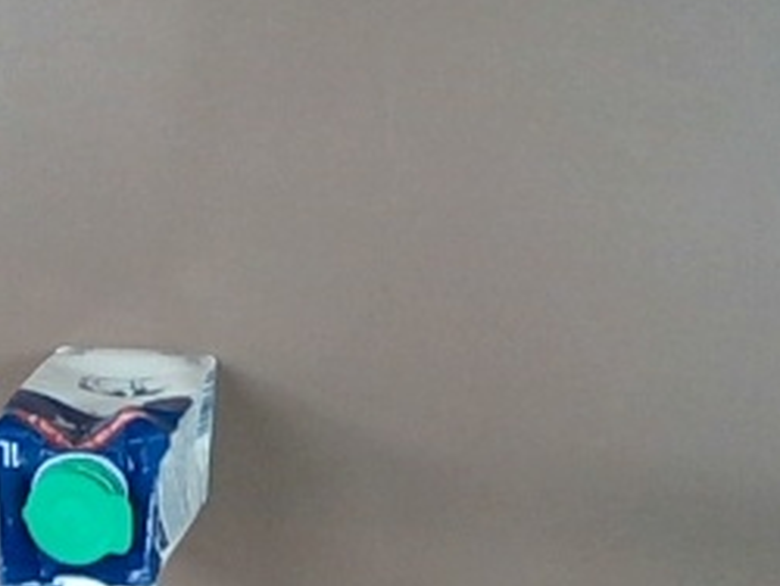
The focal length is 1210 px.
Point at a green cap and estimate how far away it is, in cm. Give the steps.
Location: (76, 506)
Edge pixels: (23, 511), (132, 511)
Span in pixels = 132 - 23 = 109 px
Real span ≈ 3.8 cm
Distance = focal length * real span / span in pixels = 1210 * 3.8 / 109 = 42.2 cm
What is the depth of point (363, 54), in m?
0.55
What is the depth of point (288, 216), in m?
0.56
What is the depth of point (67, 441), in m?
0.42
